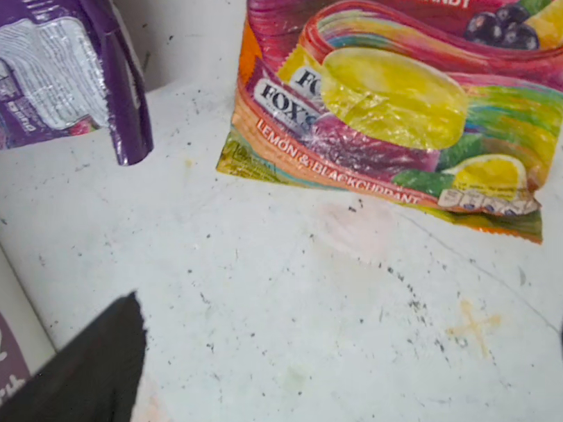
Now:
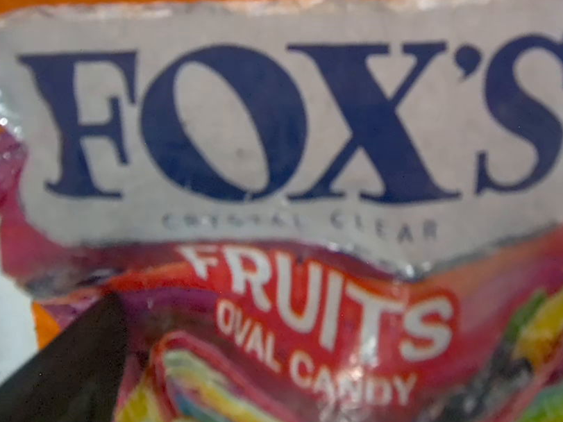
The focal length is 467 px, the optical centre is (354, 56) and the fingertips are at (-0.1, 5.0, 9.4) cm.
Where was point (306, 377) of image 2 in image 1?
out of view
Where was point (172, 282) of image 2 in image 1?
out of view
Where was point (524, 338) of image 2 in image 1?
[536, 19]
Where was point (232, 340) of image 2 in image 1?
out of view
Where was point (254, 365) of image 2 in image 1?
out of view
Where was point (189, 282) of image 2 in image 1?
out of view
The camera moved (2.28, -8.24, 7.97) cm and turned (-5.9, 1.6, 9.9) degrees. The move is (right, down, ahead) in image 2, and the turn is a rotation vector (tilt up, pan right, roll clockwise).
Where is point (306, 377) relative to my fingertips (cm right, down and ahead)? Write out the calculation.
Same point in image 1: out of view, so can't triangulate
Estimated depth ≈ 7.2 cm
Right of the camera ≈ -0.7 cm
Down from the camera ≈ 4.6 cm
Offset = (right, down, depth) − fingertips = (-0.7, 4.6, 7.2) − (-0.1, 5.0, 9.4) = (-0.6, -0.4, -2.2) cm
Would the fingertips close on that exact spot? maybe
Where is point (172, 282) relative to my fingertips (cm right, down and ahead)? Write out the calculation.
Same point in image 1: out of view, so can't triangulate
Estimated depth ≈ 7.6 cm
Right of the camera ≈ -2.9 cm
Down from the camera ≈ 3.4 cm
Offset = (right, down, depth) − fingertips = (-2.9, 3.4, 7.6) − (-0.1, 5.0, 9.4) = (-2.8, -1.6, -1.8) cm
Would the fingertips close on that exact spot? no
